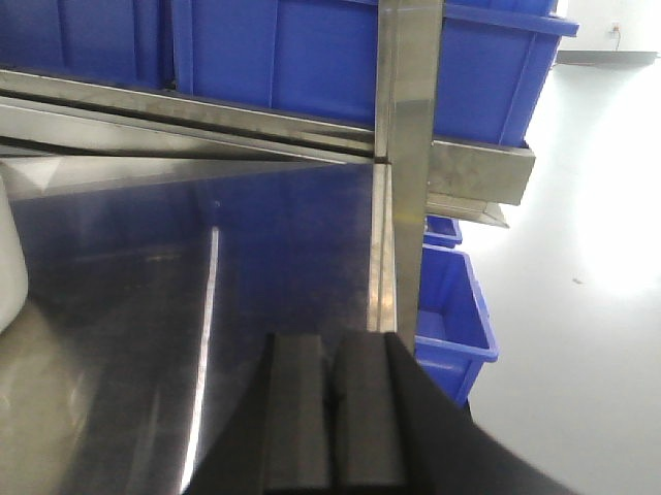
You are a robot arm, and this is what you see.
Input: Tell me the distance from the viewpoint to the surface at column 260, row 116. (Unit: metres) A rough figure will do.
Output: 0.60 m.
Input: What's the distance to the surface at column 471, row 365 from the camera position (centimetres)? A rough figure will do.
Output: 102 cm.
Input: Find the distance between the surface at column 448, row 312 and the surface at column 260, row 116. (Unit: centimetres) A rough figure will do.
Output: 94 cm.
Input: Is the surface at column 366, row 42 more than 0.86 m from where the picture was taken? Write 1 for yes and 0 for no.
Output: 0
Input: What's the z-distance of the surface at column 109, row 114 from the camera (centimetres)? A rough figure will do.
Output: 61 cm.
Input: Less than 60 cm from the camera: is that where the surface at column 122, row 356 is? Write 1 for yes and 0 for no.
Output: 1
